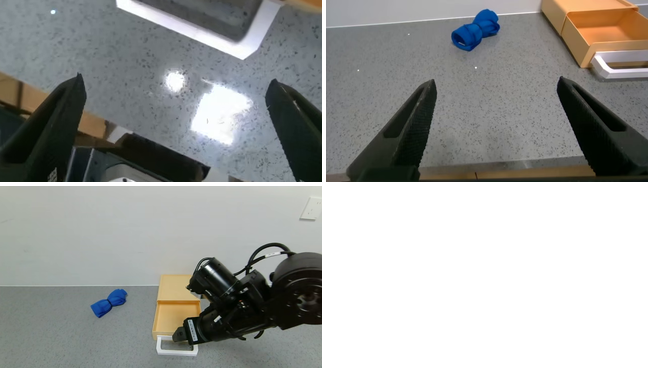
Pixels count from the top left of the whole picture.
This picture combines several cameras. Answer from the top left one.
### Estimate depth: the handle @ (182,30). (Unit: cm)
24.0 cm

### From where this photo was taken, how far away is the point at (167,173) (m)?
0.405 m

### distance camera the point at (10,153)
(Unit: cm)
7.7 cm

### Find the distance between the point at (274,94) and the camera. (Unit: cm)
11.8 cm

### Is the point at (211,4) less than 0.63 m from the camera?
Yes

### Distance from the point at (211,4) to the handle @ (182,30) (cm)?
4.7 cm

